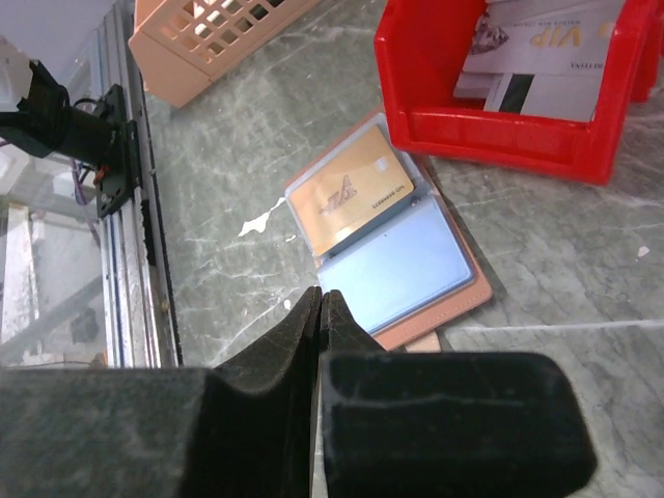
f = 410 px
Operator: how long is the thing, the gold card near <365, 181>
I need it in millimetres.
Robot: 83 millimetres
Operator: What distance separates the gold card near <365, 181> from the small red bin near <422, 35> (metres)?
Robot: 0.09 metres
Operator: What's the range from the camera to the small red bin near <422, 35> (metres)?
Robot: 0.23 metres
